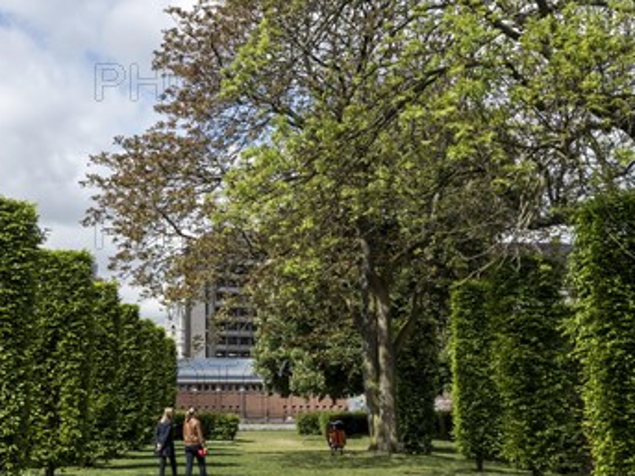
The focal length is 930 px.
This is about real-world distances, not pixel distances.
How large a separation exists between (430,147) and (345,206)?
107 inches

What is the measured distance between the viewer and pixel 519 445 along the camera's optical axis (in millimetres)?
21127

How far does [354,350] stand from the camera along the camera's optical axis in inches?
1652

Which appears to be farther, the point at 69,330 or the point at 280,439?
the point at 280,439

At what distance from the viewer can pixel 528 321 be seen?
21.3 meters

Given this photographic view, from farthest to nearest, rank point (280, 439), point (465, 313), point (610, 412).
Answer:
1. point (280, 439)
2. point (465, 313)
3. point (610, 412)

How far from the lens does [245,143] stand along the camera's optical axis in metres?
28.4

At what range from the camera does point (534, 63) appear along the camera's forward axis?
17.3 m

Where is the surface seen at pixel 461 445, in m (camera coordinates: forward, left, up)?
(25.67, -4.01, -5.76)

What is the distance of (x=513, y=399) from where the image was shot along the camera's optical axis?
21.3m

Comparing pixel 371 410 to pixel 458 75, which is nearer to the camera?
pixel 458 75

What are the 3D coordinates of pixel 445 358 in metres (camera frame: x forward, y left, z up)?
(41.75, -5.74, -5.42)

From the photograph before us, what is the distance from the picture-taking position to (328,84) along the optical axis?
19.4m

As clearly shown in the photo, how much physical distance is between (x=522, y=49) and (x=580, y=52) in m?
1.58

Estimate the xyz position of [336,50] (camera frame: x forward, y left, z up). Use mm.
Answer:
(22080, -427, 4398)

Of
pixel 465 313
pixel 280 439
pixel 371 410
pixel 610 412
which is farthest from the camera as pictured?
pixel 280 439

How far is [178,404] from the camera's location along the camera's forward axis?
68.7m

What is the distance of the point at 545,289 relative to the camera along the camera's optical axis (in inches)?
847

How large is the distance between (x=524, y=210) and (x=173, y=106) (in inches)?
589

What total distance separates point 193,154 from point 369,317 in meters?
8.12

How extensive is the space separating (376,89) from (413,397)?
16624mm

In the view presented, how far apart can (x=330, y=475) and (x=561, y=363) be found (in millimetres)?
6892

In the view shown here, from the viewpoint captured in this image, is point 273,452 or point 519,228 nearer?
point 519,228
